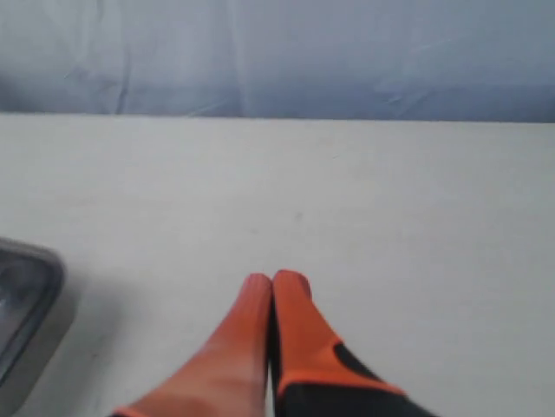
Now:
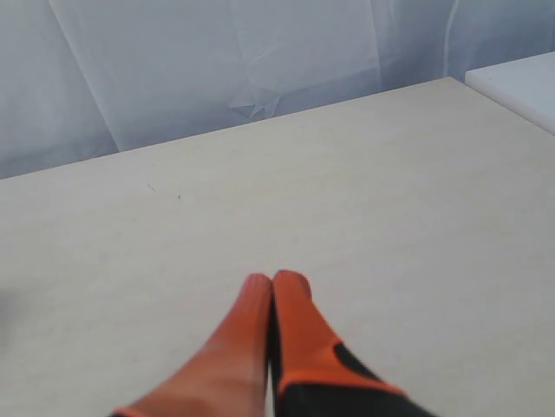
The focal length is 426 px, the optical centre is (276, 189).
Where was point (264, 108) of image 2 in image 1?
[405, 98]
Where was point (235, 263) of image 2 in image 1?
[352, 333]
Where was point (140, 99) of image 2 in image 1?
[278, 63]
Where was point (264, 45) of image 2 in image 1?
[433, 37]
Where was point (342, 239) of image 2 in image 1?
[466, 346]
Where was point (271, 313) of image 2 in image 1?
on the gripper
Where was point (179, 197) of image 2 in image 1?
[303, 213]
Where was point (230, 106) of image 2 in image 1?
[369, 89]
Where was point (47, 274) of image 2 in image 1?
[177, 271]
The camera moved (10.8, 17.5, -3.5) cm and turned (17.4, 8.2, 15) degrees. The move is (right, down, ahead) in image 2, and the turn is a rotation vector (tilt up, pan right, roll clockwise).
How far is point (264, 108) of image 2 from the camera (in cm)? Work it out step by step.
In image 1: (405, 98)
Lens distortion: small
Corrected for the turn = (405, 98) rotated by (-17.4, -8.2, -15) degrees = (329, 208)
Shift in y = 208 - 108 = 100 px
Pixels from centre = 208 - 189 = 19 px
Depth = (focal length * move down - pixels from centre * move ahead) / shift = (426 * 17.5 - 19 * (-3.5)) / 100 = (7455 - (-66.5)) / 100 = 7521.5 / 100 = 75.2 cm
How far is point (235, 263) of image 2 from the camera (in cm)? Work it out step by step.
In image 1: (352, 333)
Lens distortion: small
Corrected for the turn = (352, 333) rotated by (-17.4, -8.2, -15) degrees = (355, 470)
Shift in y = 470 - 263 = 207 px
Pixels from centre = 470 - 189 = 281 px
Depth = (focal length * move down - pixels from centre * move ahead) / shift = (426 * 17.5 - 281 * (-3.5)) / 207 = (7455 - (-983.5)) / 207 = 8438.5 / 207 = 40.8 cm
